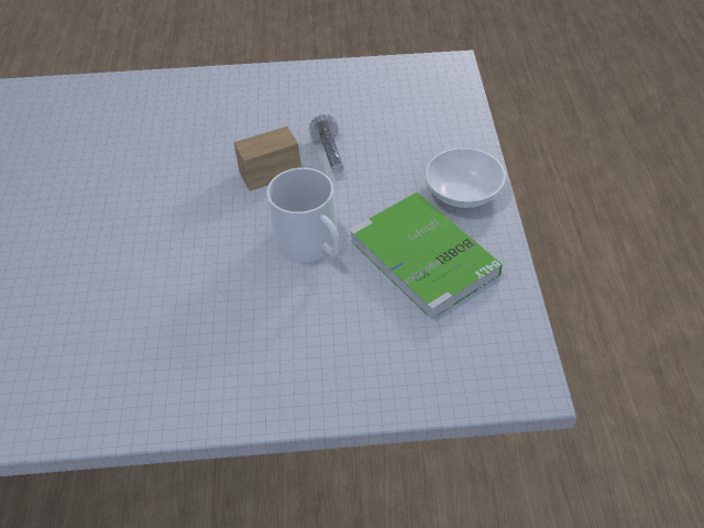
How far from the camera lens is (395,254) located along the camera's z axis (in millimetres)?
1140

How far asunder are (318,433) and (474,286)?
301 millimetres

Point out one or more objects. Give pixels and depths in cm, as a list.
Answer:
- mug (304, 227): 111.5 cm
- book (425, 254): 113.8 cm
- bolt (326, 136): 130.2 cm
- block (266, 156): 123.8 cm

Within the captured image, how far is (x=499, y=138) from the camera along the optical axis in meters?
2.470

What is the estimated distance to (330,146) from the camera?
1.286 meters

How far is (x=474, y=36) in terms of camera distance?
283.4cm

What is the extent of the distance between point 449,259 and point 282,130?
1.130ft

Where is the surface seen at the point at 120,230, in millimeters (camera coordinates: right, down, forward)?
(-344, -50, 1226)

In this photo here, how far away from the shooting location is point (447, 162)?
1270 millimetres

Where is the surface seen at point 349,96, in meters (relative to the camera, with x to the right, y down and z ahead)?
(-0.005, -0.293, 1.424)

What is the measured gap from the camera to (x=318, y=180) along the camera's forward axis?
1.162m

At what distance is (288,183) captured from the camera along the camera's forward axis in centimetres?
116.8

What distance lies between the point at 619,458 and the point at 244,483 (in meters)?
0.811

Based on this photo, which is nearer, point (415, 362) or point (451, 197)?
point (415, 362)

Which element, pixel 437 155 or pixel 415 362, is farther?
pixel 437 155

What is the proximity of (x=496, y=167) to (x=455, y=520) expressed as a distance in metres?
0.801

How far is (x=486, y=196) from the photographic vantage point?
4.051 feet

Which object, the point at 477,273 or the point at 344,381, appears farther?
the point at 477,273
